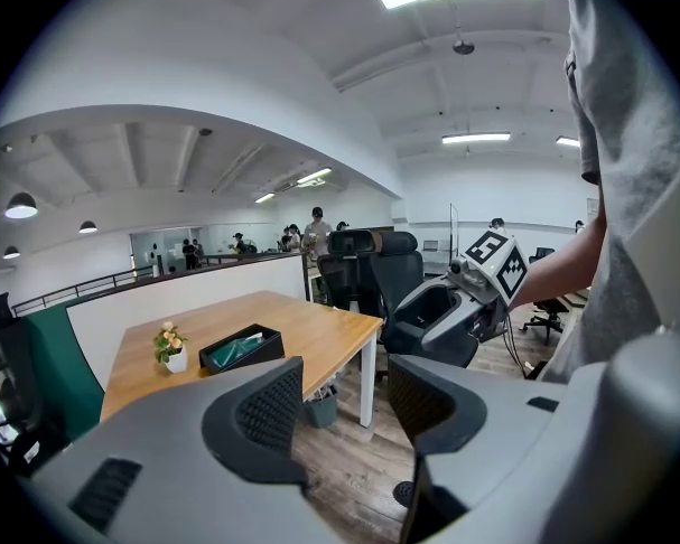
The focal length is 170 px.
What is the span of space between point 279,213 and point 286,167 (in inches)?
85.10

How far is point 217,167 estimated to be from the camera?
380.5 cm

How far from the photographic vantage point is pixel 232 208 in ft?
18.030

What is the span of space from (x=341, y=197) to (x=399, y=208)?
189.0cm

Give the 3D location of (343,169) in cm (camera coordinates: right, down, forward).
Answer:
(4.5, -152.9, 229.2)

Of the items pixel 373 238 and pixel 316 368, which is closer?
pixel 316 368

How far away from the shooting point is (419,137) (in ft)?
9.475

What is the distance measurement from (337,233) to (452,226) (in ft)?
9.111

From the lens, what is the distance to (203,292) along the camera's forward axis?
954 mm

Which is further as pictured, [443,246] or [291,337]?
[443,246]

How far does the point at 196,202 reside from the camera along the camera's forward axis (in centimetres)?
456.7

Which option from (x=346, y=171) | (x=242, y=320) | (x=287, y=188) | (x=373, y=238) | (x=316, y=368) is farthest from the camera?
(x=287, y=188)

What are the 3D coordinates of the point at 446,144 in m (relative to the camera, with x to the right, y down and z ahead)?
(2.413, -2.913, 2.924)

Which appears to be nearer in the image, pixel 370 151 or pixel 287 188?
pixel 370 151

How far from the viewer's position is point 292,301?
3.367 ft

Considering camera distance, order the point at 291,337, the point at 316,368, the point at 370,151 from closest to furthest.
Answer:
the point at 316,368 < the point at 291,337 < the point at 370,151

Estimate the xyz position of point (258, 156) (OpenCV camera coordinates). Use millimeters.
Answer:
(-2074, -2926, 3551)

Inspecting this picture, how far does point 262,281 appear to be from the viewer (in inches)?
51.77

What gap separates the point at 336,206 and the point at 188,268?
219.24 inches

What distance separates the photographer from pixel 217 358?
1.170ft

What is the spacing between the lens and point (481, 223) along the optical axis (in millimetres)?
3244

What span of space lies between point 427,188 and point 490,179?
1571 millimetres

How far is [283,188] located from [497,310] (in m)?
5.642
